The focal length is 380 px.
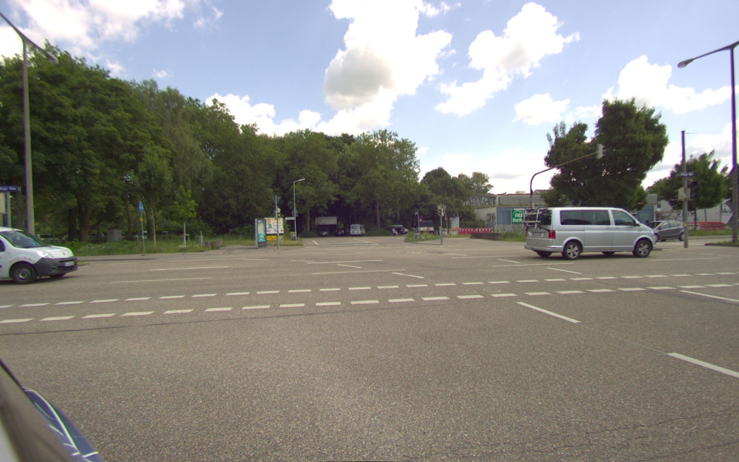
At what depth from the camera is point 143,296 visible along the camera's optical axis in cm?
877

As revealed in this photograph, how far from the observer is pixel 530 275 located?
34.3 feet

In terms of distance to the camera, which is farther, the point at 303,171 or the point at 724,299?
the point at 303,171

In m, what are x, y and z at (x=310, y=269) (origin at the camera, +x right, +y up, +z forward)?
(-1.79, -1.32, 13.02)

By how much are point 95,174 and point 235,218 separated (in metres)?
20.5

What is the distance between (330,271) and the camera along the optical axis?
1243 centimetres

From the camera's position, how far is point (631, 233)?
47.4ft

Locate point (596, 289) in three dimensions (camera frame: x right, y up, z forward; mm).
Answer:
(4835, -1204, 7987)

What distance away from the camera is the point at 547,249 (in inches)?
552

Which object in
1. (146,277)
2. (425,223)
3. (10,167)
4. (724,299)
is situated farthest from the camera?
(425,223)

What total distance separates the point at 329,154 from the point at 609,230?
2029 inches

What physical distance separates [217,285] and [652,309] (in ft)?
30.7

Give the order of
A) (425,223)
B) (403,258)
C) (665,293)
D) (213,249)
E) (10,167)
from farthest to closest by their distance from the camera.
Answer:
(425,223) > (213,249) > (10,167) > (403,258) > (665,293)

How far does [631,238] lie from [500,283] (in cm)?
895

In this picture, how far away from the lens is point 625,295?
7172 mm

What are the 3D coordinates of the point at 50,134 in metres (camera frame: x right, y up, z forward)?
(-20.67, 6.07, 25.32)

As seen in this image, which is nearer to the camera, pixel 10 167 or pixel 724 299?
pixel 724 299

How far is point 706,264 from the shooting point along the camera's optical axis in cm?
1198

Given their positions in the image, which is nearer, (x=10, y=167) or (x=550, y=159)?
(x=10, y=167)

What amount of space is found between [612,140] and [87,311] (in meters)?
36.7

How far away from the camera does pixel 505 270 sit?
11.3m

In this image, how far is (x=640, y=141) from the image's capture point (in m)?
30.3

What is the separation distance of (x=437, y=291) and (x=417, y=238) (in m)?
30.6
